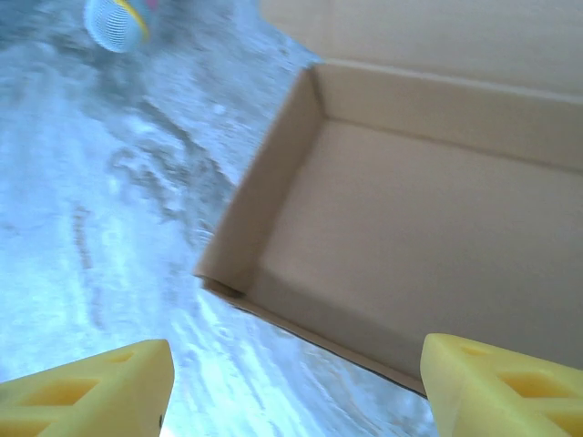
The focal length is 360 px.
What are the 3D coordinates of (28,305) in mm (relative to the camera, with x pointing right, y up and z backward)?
(-215, -71, -287)

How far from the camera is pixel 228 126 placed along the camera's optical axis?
31.2cm

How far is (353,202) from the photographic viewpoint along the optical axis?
25.6 cm

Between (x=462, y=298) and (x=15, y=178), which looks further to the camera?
(x=15, y=178)

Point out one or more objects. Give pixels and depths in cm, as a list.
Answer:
- paper box (410, 228): 23.9 cm

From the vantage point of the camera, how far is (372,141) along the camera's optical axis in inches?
10.71

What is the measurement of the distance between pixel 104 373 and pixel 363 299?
178 mm

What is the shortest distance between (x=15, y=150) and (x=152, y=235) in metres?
0.212

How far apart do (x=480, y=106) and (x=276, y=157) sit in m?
0.133

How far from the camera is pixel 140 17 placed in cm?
32.4

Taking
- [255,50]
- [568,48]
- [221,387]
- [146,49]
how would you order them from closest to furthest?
[568,48] → [221,387] → [255,50] → [146,49]

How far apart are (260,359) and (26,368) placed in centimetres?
18.4

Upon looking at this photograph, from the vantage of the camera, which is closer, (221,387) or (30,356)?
(221,387)

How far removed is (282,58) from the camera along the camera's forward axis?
32.9 centimetres

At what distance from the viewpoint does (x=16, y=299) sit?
0.291 m

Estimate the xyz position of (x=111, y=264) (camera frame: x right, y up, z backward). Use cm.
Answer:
(-14.5, -3.7, -28.3)

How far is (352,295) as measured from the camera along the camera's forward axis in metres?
0.230

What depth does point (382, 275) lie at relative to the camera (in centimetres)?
23.1
